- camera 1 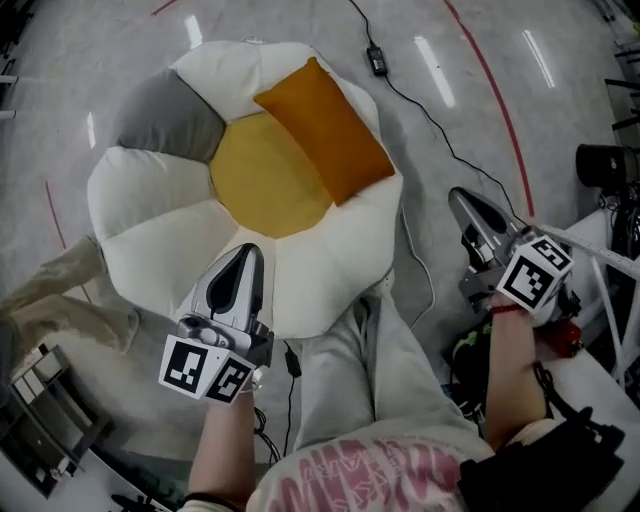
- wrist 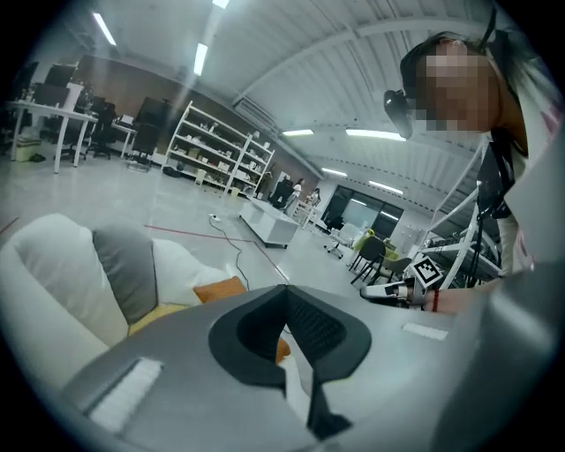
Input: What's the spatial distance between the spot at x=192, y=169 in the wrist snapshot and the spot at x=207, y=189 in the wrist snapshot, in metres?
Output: Approximately 0.95 m.
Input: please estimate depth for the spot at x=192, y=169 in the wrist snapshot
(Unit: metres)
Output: Approximately 3.29 m.
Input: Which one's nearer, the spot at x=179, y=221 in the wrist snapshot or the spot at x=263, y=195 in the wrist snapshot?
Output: The spot at x=179, y=221 in the wrist snapshot.
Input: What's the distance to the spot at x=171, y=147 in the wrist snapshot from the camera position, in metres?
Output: Approximately 2.63 m.
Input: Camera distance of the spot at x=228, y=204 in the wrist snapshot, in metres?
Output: Approximately 2.75 m.
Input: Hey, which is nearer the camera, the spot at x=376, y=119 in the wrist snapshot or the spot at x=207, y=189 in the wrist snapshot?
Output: The spot at x=376, y=119 in the wrist snapshot.
